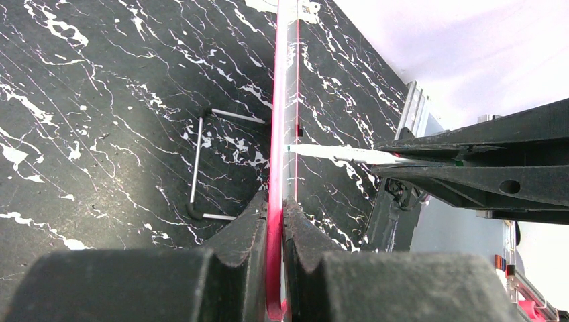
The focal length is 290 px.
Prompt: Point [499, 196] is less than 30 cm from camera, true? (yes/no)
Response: Yes.

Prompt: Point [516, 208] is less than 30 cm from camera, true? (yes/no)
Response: Yes.

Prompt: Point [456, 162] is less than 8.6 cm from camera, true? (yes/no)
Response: No.

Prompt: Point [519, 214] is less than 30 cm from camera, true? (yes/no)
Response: Yes.

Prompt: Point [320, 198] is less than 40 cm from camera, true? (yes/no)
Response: No.

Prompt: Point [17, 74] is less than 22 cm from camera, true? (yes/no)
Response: No.

